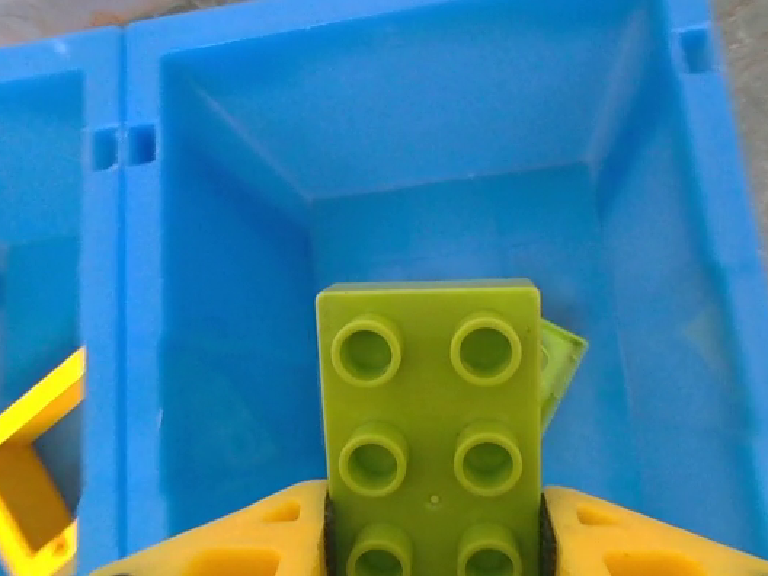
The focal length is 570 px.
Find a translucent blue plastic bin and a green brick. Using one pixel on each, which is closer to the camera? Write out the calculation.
Translucent blue plastic bin: pixel (498, 115), depth ≈ 20.1 cm
Green brick: pixel (429, 364), depth ≈ 8.0 cm
Compare the depths: 8.0 < 20.1
Closer: green brick
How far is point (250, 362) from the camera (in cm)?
18.9
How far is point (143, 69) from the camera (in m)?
0.152
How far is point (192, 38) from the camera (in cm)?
15.2
